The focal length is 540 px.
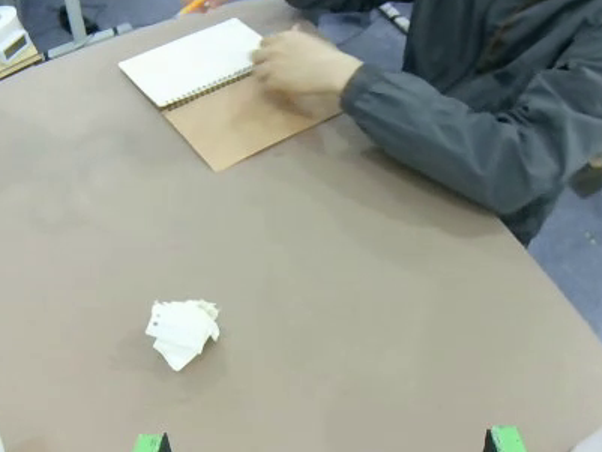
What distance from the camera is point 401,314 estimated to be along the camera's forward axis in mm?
539

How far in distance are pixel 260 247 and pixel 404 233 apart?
0.161m

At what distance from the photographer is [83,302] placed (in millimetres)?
531

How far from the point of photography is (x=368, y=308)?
1.779 feet

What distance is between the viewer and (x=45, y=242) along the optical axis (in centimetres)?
57.6

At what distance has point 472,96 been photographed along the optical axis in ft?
2.319

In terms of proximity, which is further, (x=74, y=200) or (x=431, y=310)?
(x=74, y=200)

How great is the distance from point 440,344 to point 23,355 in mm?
423

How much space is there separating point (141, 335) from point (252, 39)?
0.503 meters

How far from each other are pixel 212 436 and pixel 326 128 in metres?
0.416

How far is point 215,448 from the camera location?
448 mm

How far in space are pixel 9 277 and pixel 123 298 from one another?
0.473 ft

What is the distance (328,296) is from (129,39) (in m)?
0.557

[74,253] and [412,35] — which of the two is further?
[412,35]

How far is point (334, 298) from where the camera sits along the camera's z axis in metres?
0.548

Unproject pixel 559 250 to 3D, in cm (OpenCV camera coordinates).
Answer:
(88.2, 6.6, 172.3)

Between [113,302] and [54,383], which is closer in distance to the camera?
[54,383]

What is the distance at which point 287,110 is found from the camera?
2.369 ft

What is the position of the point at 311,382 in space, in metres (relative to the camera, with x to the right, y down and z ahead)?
(0.009, 0.144, 0.491)

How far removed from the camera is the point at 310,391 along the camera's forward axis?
1.593 ft

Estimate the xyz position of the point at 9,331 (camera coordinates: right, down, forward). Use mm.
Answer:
(-307, 101, 507)

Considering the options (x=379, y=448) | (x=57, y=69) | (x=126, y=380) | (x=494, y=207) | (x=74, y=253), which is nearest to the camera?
(x=379, y=448)

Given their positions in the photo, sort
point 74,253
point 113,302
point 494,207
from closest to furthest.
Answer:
point 113,302, point 74,253, point 494,207
